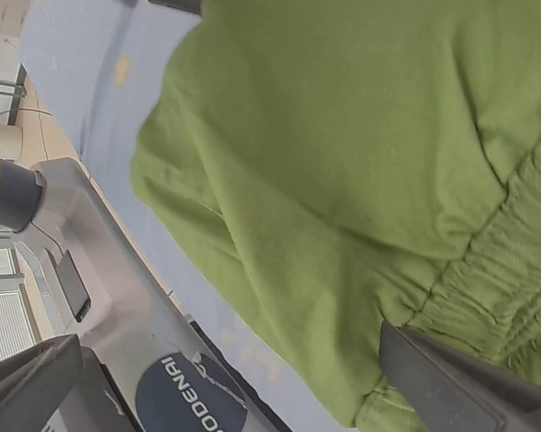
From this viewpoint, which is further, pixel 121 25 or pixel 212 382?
pixel 121 25

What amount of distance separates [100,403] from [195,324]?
107mm

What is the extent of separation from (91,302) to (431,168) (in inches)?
12.23

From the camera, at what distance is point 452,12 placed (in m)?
0.11

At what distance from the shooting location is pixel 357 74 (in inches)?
5.41

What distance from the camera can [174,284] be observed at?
0.25m

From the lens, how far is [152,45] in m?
0.27

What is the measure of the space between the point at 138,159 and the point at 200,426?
7.23 inches

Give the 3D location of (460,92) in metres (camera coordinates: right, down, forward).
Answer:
(0.077, -0.047, 0.114)

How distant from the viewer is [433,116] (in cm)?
12.3

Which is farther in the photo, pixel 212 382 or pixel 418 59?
pixel 212 382

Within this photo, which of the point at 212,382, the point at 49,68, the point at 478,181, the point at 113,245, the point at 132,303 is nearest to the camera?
the point at 478,181

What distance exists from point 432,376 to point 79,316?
0.33m

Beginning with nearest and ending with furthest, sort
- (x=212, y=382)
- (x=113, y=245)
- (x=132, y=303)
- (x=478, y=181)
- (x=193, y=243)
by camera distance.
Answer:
(x=478, y=181), (x=193, y=243), (x=212, y=382), (x=132, y=303), (x=113, y=245)

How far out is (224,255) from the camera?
174 mm

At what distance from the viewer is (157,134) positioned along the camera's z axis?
196mm

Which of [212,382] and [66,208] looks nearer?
[212,382]

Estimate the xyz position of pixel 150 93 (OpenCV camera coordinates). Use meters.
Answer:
(-0.111, -0.114, 0.272)

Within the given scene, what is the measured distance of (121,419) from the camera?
17.7 centimetres

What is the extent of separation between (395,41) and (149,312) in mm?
260

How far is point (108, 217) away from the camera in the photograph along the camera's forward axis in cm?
34.7

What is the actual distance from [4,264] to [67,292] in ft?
10.00

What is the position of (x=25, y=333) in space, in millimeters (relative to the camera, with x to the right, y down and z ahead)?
(-2001, 1051, 2158)
